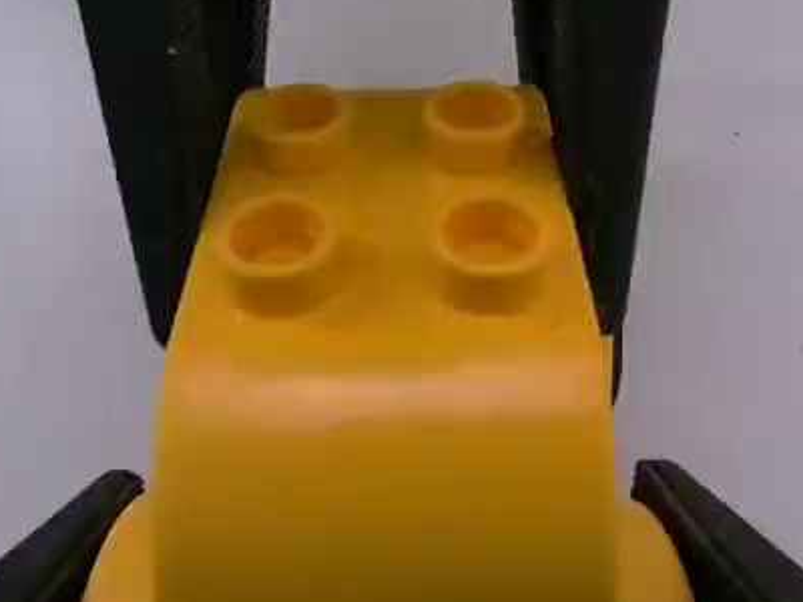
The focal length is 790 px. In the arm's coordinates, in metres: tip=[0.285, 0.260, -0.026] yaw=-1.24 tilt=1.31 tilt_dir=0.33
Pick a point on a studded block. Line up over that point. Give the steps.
Studded block: pixel (384, 382)
Spot straight below the gripper: (397, 510)
Offset right in the picture: about -0.002 m
Offset up in the picture: about -0.012 m (measured parallel to the ground, though from here the point appears above the landing spot)
Picture right, in the arm's axes = (cos(yaw), sin(yaw)) = (cos(-1.24), sin(-1.24)) = (0.325, -0.946)
Picture up, in the arm's axes = (-sin(yaw), cos(yaw)) = (0.946, 0.325)
Move = offset right * picture right + offset up * picture up = -0.002 * (0.325, -0.946) + (-0.012) * (0.946, 0.325) = (-0.012, -0.002) m
Target = tip + move = (0.285, 0.260) + (-0.012, -0.002) = (0.273, 0.258) m
Distance to move = sqrt((-0.012)^2 + (-0.002)^2) = 0.012 m
Already lined up (within 0.02 m)? 0.012 < 0.02, so yes
